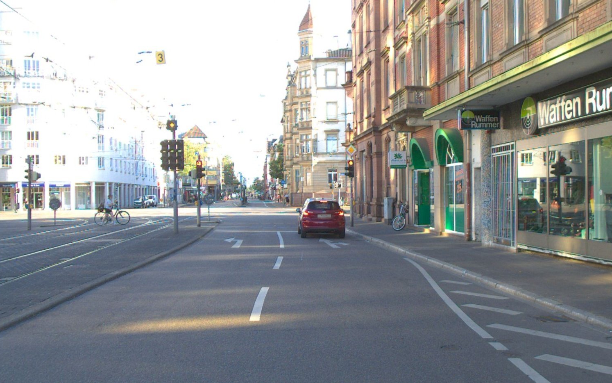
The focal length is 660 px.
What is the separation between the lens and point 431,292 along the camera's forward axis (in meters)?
10.7

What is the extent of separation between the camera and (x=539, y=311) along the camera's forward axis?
9.01 meters

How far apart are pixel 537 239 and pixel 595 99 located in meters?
4.02

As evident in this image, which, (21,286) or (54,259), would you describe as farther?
(54,259)

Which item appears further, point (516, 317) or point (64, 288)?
point (64, 288)

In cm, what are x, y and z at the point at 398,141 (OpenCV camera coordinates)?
(430, -221, 3073)

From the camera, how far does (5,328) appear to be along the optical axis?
24.7ft

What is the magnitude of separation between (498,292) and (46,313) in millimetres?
6831

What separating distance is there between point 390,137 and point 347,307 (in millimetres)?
24274

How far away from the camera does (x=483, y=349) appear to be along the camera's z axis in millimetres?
6649

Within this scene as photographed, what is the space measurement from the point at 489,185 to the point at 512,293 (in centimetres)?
822

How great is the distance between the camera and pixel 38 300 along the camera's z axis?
9338mm

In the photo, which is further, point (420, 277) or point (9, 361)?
point (420, 277)

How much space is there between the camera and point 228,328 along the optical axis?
786 centimetres

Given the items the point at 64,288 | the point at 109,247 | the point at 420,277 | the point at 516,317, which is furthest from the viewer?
the point at 109,247

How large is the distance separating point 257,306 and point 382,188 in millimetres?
26373

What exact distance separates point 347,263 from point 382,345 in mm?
8474

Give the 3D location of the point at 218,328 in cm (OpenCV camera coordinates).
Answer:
(-103, 154, 781)

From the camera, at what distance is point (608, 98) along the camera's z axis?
12.0 meters

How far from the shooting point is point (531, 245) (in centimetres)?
1578

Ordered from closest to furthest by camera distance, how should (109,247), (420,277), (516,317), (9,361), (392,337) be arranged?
(9,361) → (392,337) → (516,317) → (420,277) → (109,247)

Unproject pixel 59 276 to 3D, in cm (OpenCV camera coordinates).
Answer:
(-452, 149, 1224)

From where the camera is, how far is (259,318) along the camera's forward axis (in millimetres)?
8473
